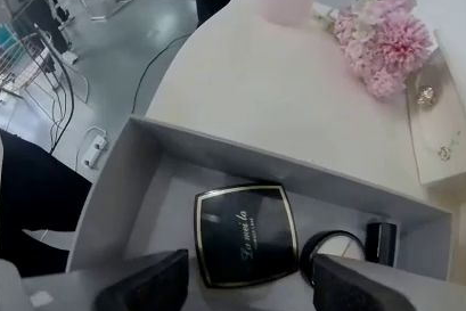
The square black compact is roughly 65mm across.
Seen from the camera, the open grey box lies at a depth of 99mm.
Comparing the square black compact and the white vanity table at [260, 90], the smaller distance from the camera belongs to the square black compact.
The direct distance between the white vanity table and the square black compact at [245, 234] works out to 134mm.
